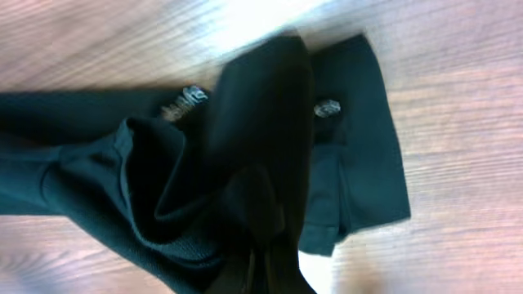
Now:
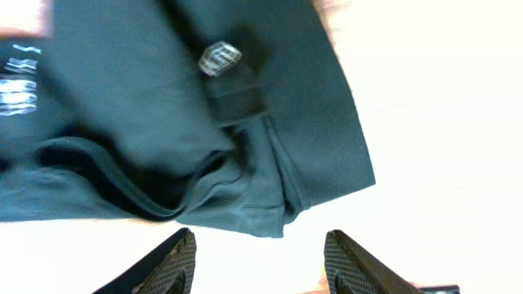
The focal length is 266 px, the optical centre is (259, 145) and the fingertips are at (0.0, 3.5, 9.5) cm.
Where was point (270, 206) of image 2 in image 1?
[329, 224]
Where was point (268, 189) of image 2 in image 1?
[330, 210]
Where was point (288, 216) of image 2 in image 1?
[339, 235]
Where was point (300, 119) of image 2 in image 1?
[361, 160]
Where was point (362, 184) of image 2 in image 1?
[396, 217]
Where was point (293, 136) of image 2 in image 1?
[354, 172]
